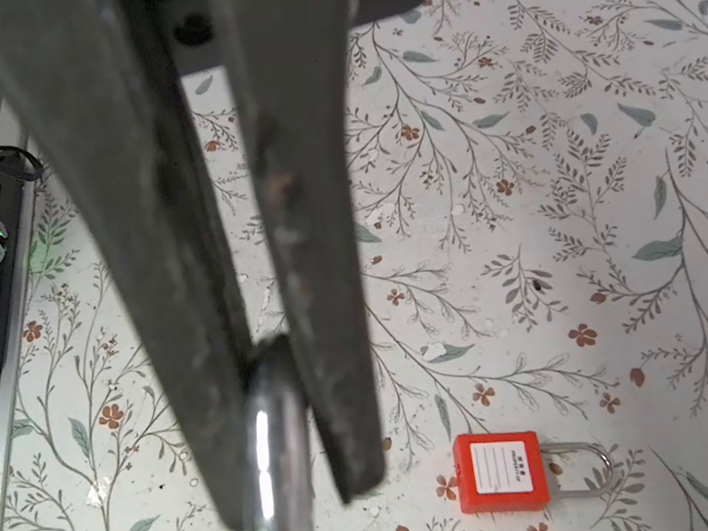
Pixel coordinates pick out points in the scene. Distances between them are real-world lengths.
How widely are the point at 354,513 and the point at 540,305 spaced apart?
18.5 cm

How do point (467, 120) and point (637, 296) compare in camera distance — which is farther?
point (467, 120)

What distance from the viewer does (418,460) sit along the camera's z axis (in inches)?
13.45

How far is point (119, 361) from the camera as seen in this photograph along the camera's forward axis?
379mm

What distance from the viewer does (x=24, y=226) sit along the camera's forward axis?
446 millimetres

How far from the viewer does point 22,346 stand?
1.261ft

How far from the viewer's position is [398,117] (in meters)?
0.51

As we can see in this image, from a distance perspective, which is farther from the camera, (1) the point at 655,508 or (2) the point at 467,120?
(2) the point at 467,120

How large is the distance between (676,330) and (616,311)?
3.7 centimetres

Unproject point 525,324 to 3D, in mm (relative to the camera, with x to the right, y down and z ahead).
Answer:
(113, 39, 397)

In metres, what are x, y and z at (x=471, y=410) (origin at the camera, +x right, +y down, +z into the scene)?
(0.072, 0.086, 0.361)

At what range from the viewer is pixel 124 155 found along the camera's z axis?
52mm

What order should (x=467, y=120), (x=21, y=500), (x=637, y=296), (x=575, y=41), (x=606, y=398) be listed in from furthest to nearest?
(x=575, y=41) → (x=467, y=120) → (x=637, y=296) → (x=606, y=398) → (x=21, y=500)

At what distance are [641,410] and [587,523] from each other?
0.258 feet

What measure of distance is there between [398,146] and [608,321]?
205 millimetres

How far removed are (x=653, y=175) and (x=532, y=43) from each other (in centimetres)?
16.6

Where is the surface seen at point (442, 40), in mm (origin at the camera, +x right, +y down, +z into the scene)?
(78, -187, 567)

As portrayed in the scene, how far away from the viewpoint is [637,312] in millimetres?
402

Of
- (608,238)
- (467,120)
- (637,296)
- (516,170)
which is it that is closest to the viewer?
(637,296)

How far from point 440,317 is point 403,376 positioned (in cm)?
5.0

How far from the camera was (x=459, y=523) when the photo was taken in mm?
321

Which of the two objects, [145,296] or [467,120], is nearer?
[145,296]

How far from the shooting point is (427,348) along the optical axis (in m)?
0.39
